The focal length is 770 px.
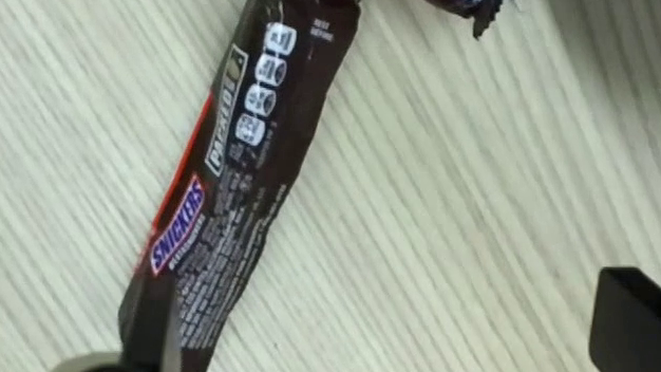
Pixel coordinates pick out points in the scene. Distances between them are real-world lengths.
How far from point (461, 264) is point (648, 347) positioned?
114 mm

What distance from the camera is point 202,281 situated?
0.221 m

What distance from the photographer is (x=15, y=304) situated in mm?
251

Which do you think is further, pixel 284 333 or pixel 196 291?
pixel 284 333

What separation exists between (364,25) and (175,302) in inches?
4.72

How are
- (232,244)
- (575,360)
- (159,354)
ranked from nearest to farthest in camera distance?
(159,354) → (232,244) → (575,360)

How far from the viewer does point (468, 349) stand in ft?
0.870

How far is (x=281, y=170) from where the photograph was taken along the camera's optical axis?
21.8 cm

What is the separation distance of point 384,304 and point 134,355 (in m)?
0.147

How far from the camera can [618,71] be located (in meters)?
0.242

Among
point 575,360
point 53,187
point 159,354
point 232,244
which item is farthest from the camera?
point 575,360

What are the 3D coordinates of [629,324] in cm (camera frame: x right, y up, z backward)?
(5.5, -2.6, -15.1)

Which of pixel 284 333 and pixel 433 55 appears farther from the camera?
pixel 284 333

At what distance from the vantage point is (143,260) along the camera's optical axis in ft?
0.775

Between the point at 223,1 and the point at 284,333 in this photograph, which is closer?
the point at 223,1

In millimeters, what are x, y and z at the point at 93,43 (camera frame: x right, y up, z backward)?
(-72, 43, -229)

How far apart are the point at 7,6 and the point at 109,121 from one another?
0.148 ft

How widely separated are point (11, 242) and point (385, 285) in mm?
125

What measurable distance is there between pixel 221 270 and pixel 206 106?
0.049 metres

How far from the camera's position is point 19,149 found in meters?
0.237

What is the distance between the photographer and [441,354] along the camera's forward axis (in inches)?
10.44

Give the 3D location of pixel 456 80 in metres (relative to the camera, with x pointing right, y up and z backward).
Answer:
(0.037, 0.031, -0.240)

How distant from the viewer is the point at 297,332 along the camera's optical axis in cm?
26.0
